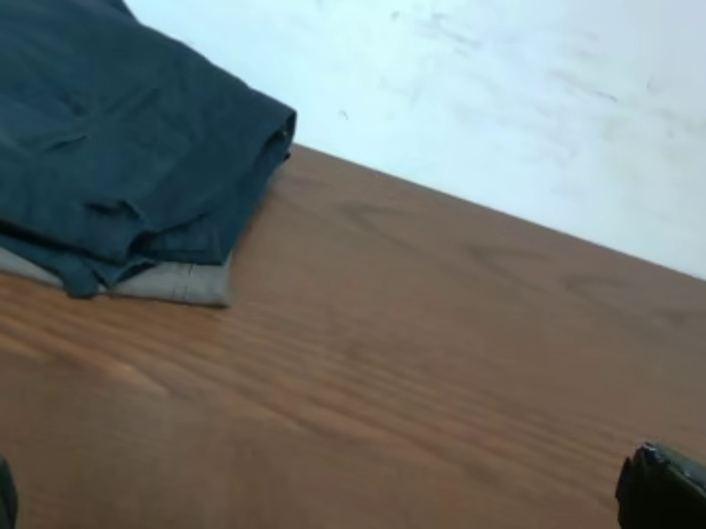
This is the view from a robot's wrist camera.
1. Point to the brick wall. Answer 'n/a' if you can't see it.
n/a
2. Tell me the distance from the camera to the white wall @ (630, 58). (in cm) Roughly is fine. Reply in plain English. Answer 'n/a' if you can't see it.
Measured from the camera, the white wall @ (630, 58) is 56 centimeters away.
